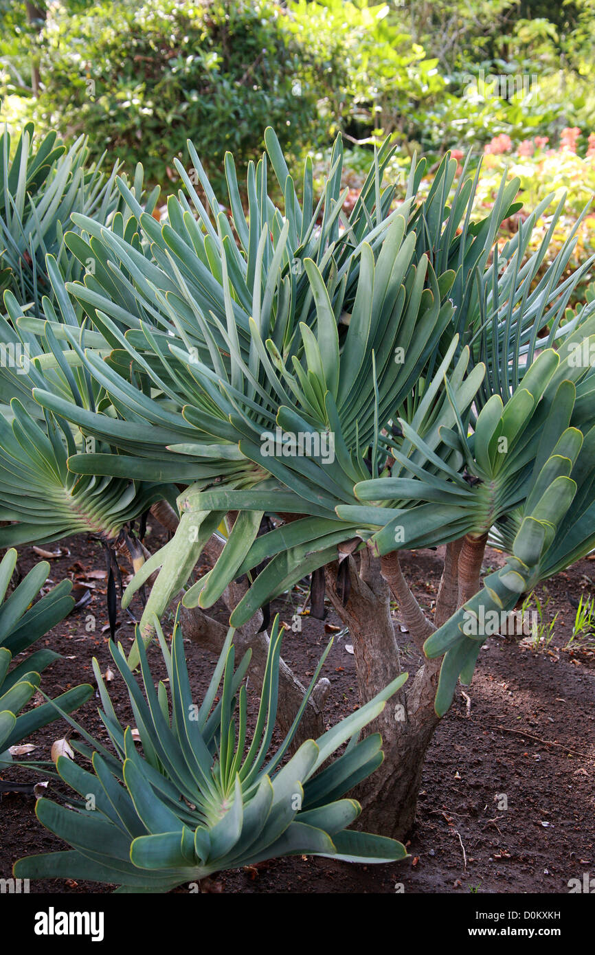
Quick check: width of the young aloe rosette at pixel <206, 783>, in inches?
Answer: About 17.6 in across.
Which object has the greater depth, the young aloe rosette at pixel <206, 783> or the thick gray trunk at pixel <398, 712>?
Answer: The thick gray trunk sits farther back.
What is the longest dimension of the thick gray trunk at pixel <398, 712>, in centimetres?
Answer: Looks like 46.3 cm.
